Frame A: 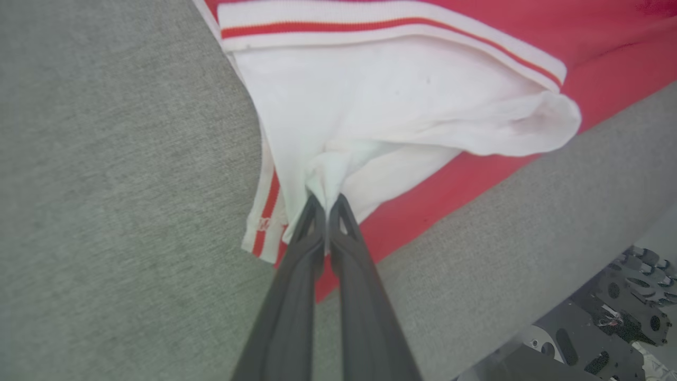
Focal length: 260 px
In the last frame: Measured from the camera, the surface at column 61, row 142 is 4.4 inches away.
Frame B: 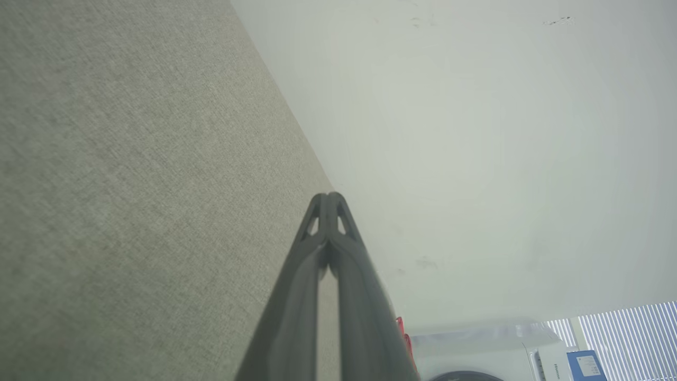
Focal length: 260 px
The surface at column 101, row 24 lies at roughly 6.2 inches from the camera.
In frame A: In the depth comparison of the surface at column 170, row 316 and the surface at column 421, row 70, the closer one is the surface at column 170, row 316.
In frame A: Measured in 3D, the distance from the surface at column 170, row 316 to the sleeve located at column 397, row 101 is 5.8 inches.
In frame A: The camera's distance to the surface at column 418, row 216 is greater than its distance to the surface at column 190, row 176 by 0.8 inches.
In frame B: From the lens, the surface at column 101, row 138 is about 5.6 inches away.
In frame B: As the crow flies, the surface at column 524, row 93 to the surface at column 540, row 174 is 9.4 inches.
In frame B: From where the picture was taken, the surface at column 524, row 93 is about 21.8 inches away.
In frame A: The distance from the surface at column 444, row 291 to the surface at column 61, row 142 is 8.0 inches.
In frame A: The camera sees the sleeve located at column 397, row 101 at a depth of 5.2 inches.
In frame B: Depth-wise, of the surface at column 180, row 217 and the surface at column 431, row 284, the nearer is the surface at column 180, row 217.
